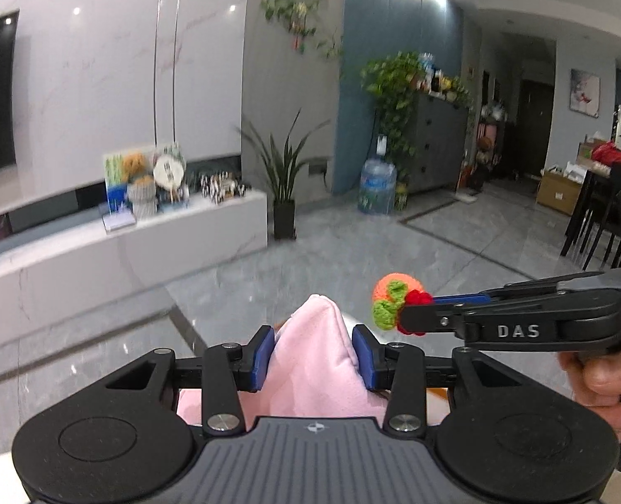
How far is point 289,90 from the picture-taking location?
5.524 ft

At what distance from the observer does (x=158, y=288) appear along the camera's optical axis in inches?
50.47

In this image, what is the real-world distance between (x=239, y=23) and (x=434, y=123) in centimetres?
174.6

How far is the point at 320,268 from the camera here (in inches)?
59.19

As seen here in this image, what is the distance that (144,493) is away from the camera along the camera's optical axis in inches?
1.43

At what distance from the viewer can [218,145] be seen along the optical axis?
1529 millimetres

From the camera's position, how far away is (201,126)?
55.93 inches

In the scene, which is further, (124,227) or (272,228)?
(272,228)

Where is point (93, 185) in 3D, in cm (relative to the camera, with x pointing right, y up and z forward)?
(-101.4, 31.6, 116.0)

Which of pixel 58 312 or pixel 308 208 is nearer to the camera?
pixel 58 312

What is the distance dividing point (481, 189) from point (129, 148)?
11.798ft

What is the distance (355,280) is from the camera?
1.422 meters

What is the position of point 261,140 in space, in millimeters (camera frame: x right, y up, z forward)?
(-273, 617, 1625)

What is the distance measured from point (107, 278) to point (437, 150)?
2608mm

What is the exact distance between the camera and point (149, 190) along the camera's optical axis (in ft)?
3.962

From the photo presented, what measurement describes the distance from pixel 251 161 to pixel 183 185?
0.467m
